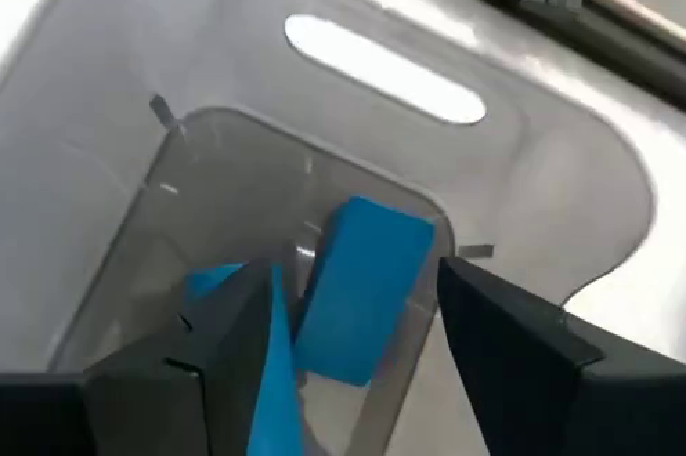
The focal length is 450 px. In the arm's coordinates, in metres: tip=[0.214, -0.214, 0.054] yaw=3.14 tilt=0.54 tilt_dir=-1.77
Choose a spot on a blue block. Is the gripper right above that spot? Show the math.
Blue block: pixel (365, 301)
Spot straight below the gripper: (340, 280)
Error right in the image: about 0.009 m
Error up in the image: about -0.007 m
Image right, in the arm's axes = (cos(yaw), sin(yaw)) = (cos(3.14), sin(3.14)) = (-1.000, 0.002)
Image up, in the arm's axes = (-sin(yaw), cos(yaw)) = (-0.002, -1.000)
Move = error right * image right + error up * image up = 0.009 * (-1.000, 0.002) + (-0.007) * (-0.002, -1.000) = (-0.009, 0.007) m
Target = tip + move = (0.214, -0.214) + (-0.009, 0.007) = (0.205, -0.207) m
Distance to move = sqrt((-0.009)^2 + 0.007^2) = 0.011 m
Lined up (within 0.02 m)? 0.011 < 0.02, so yes
